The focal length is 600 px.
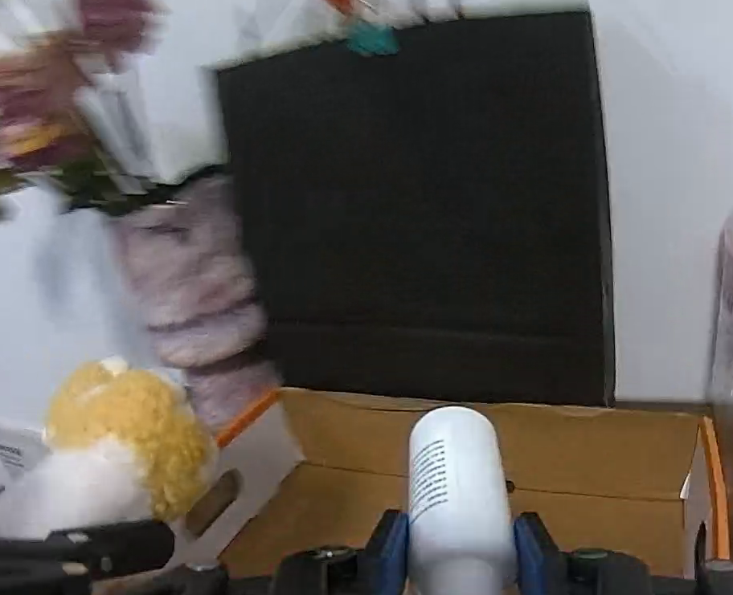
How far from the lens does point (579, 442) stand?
0.37m

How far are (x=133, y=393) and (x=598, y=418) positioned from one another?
0.929 feet

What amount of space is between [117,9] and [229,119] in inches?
4.36

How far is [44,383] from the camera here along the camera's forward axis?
0.87 m

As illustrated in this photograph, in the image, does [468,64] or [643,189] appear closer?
[468,64]

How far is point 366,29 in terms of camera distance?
1.052 feet

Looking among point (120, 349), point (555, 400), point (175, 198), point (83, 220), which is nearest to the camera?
point (555, 400)

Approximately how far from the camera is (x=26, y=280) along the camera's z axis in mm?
766

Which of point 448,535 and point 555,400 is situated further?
point 555,400

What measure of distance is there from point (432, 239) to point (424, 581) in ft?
0.87

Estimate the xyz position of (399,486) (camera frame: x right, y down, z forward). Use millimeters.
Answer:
(23, 141, 432)

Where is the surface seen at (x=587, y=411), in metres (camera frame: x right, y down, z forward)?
(0.143, 0.073, 0.363)

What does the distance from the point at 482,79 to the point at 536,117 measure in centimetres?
3.5

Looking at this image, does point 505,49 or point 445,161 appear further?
point 445,161

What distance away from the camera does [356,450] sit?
1.493 feet

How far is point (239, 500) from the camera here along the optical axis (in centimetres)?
40.5

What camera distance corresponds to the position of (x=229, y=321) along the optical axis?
1.603 ft

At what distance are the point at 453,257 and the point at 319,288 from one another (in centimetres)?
10.2

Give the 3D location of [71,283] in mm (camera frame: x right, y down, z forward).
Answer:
(-387, -30, 718)

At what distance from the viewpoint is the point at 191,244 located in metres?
0.46

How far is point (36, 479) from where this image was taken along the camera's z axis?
7.54 inches

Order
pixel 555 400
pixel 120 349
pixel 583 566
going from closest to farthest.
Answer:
1. pixel 583 566
2. pixel 555 400
3. pixel 120 349

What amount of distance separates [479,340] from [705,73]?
243mm
